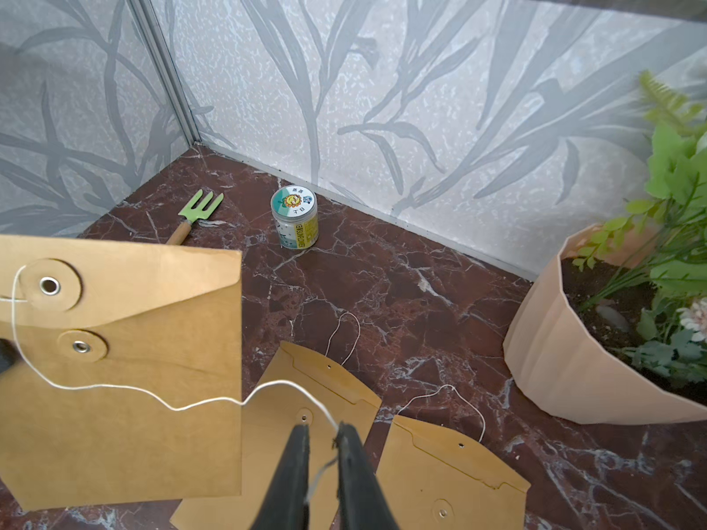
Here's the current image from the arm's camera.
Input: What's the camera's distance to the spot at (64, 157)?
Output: 55.2 centimeters
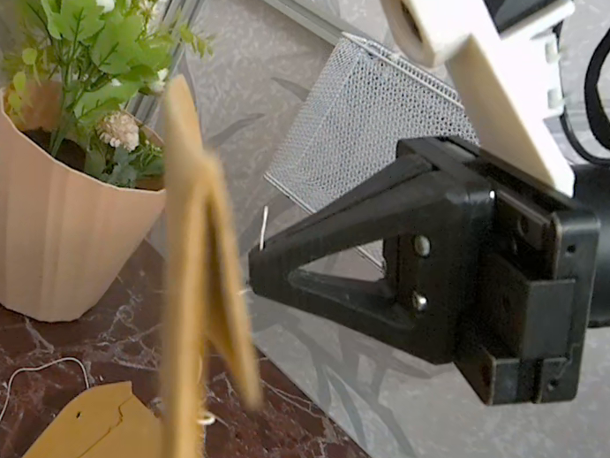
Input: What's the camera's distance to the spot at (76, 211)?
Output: 51.3 centimeters
